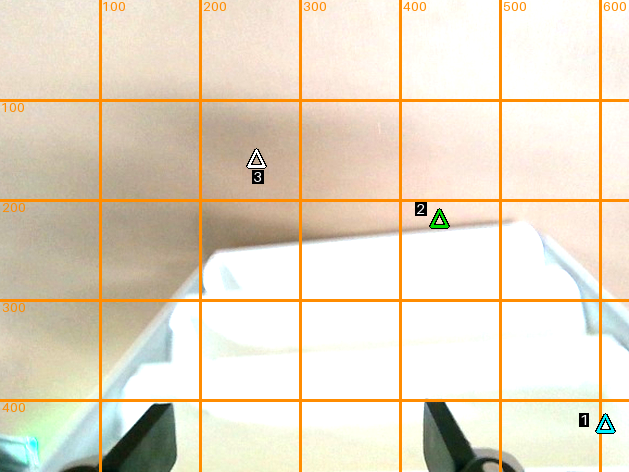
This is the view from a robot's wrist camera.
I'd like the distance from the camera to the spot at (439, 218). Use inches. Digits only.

13.0

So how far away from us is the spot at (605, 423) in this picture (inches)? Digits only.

7.8

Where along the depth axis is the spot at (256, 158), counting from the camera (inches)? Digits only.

12.9

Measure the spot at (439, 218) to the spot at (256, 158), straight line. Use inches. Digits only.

5.9

